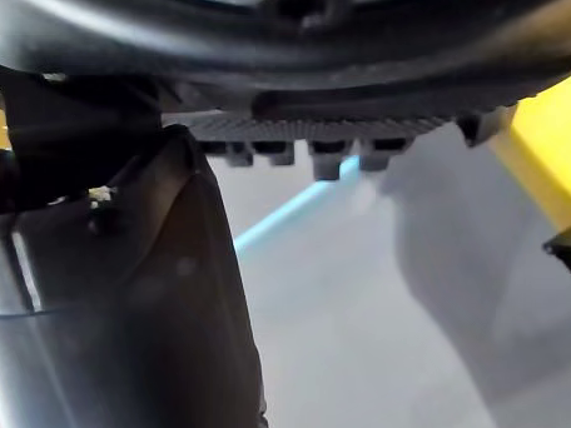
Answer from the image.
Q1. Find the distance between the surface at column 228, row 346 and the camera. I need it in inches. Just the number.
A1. 3.7

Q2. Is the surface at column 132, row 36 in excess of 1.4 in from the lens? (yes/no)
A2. yes

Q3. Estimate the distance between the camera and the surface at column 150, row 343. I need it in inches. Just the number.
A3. 3.0

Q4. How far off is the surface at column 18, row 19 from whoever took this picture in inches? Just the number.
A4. 2.3

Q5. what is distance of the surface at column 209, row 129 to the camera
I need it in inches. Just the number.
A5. 3.6

